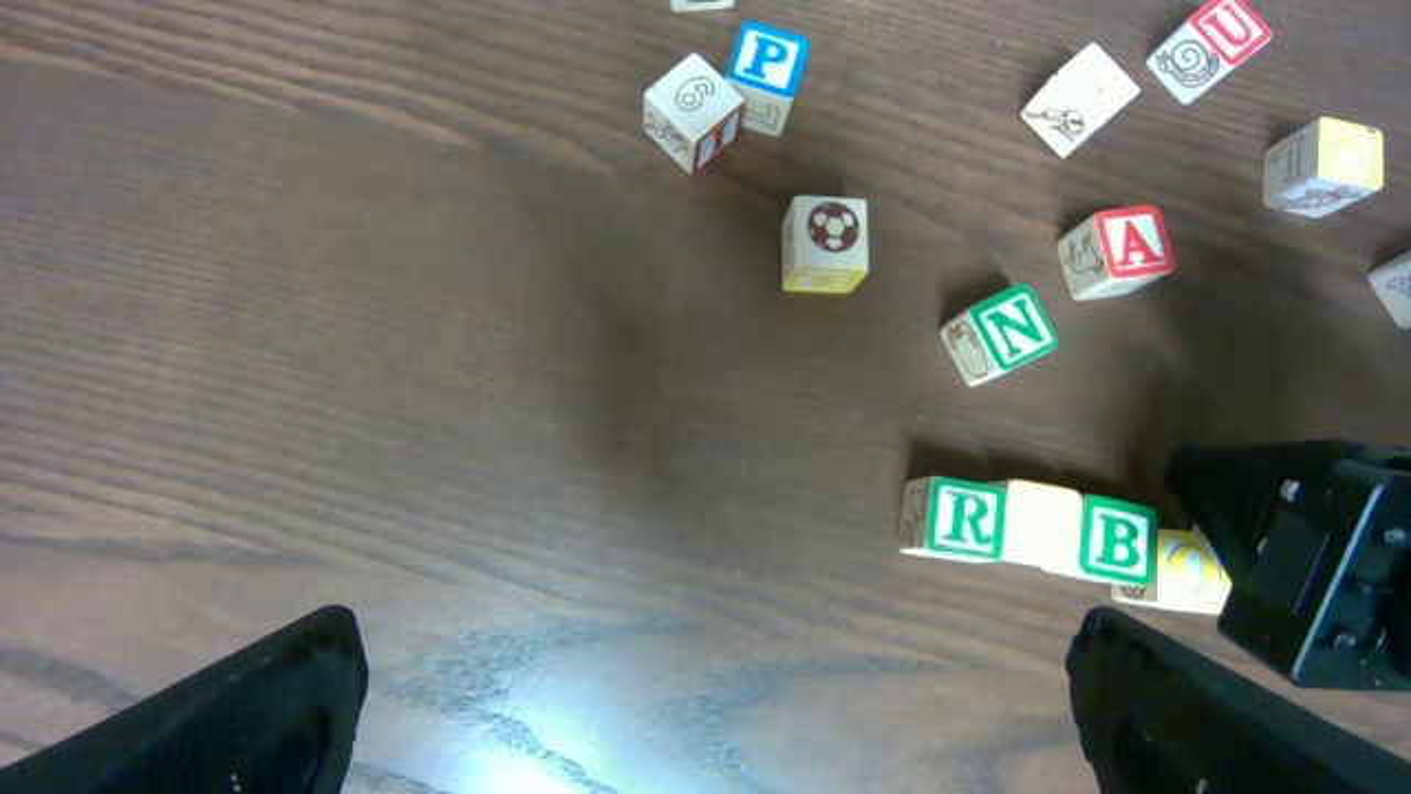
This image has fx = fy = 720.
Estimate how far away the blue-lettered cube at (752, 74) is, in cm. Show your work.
Actual span ≈ 3.0 cm
Edges: (728, 66), (797, 89)
Span in the image = √((797 − 728)² + (89 − 66)²) = 73 px
Depth = focal length × actual span / span in the image = 720 × 3.0 / 73 = 29.6 cm
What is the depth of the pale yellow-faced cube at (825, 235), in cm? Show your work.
Actual span ≈ 3.8 cm
Edges: (825, 197), (825, 292)
Span in the image = 292 − 197 = 95 px
Depth = focal length × actual span / span in the image = 720 × 3.8 / 95 = 28.8 cm
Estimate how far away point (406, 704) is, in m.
0.266
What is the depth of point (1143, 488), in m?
0.306
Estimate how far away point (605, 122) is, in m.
0.316
